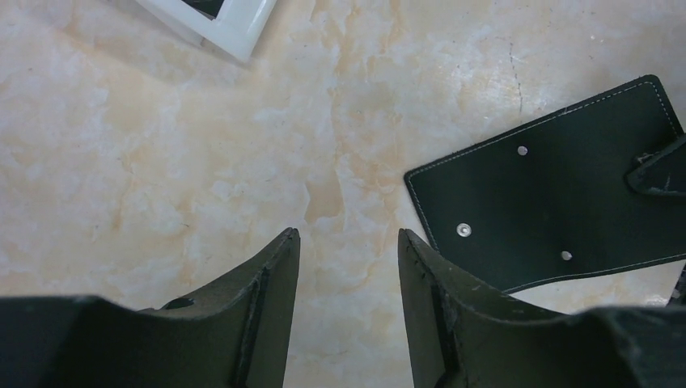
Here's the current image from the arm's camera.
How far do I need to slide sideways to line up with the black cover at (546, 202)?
13.2cm to the right

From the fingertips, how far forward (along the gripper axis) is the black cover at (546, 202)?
6.5cm

